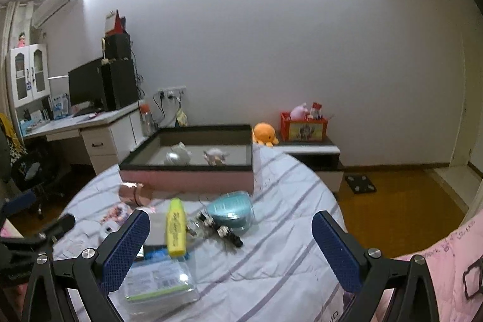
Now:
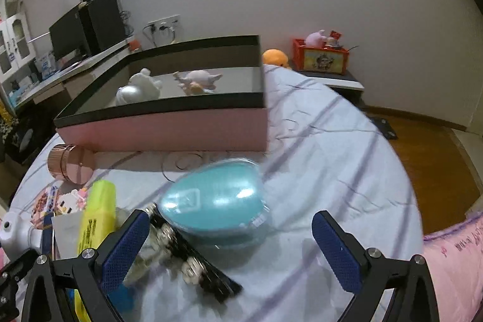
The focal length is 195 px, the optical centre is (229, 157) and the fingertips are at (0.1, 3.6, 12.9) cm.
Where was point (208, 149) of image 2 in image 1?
[224, 191]
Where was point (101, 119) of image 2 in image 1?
[155, 170]
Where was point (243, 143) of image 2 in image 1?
[242, 188]
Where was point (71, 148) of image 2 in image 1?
[142, 185]
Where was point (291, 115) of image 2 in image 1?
[267, 175]
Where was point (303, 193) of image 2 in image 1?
[270, 208]
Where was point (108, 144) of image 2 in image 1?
[160, 185]
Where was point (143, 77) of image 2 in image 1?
[182, 149]
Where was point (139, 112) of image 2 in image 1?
[182, 169]
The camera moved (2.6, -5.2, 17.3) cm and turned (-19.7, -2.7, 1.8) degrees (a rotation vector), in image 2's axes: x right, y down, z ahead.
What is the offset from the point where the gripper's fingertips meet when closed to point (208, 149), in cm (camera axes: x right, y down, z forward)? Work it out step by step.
In image 1: (224, 191)
Lens distortion: too large to triangulate
Depth by eye ≈ 18.0 cm
Right of the camera = (x - centre x) * depth / focal length = (208 - 229) * 18.0 / 195 = -1.9 cm
Down from the camera = (y - centre y) * depth / focal length = (149 - 157) * 18.0 / 195 = -0.7 cm
From the fingertips = (right, down, depth) - fingertips = (-1.9, -0.7, 18.0) - (0.1, 3.6, 12.9) = (-2.0, -4.3, 5.1) cm
Is that point where the fingertips would close? no
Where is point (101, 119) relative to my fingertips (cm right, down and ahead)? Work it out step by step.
In image 1: (155, 170)
Lens distortion: too large to triangulate
Depth by eye ≈ 16.8 cm
Right of the camera ≈ -13.3 cm
Down from the camera ≈ -4.0 cm
From the fingertips = (right, down, depth) - fingertips = (-13.3, -4.0, 16.8) - (0.1, 3.6, 12.9) = (-13.4, -7.6, 3.9) cm
Is that point where the fingertips would close? no
